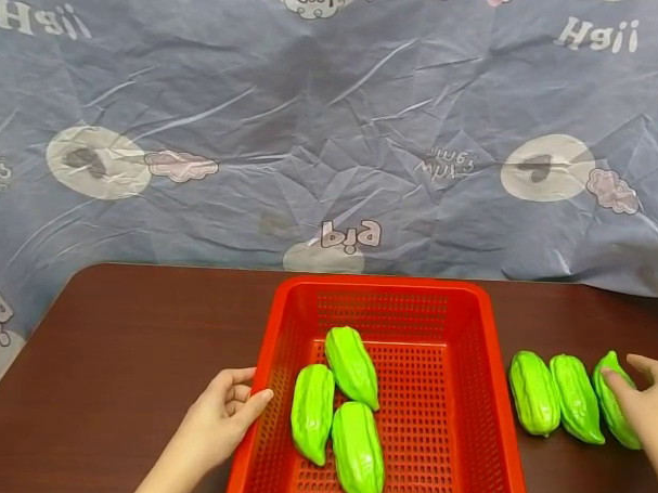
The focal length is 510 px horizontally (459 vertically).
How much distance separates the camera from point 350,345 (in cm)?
65.4

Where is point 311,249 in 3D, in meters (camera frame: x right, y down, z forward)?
(-0.028, 0.006, 0.851)

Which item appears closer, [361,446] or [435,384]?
[361,446]

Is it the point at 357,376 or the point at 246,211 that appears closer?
the point at 357,376

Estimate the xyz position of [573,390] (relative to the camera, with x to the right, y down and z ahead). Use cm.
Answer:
(29.0, 19.1, 59.0)

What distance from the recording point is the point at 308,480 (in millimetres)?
572

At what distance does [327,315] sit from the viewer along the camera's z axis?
69.2cm

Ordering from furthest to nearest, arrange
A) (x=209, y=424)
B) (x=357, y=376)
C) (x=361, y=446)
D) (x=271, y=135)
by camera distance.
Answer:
(x=271, y=135) > (x=357, y=376) > (x=361, y=446) > (x=209, y=424)

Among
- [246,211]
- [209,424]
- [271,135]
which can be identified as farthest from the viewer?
[246,211]

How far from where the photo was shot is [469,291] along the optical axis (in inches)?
25.19

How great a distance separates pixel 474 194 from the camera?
2.491ft

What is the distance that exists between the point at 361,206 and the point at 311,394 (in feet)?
1.055

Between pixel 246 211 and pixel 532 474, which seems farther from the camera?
pixel 246 211

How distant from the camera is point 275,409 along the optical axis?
565mm

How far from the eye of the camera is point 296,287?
0.665m

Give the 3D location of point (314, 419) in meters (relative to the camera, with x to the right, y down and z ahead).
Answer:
(-0.015, 0.212, 0.578)

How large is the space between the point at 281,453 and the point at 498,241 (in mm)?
497

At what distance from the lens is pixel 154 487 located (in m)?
0.436

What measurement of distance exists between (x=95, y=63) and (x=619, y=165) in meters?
0.663

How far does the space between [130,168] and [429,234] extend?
0.458m

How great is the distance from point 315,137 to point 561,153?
1.122 feet

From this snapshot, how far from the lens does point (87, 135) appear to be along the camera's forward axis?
2.290ft

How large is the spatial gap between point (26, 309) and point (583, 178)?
2.676 ft
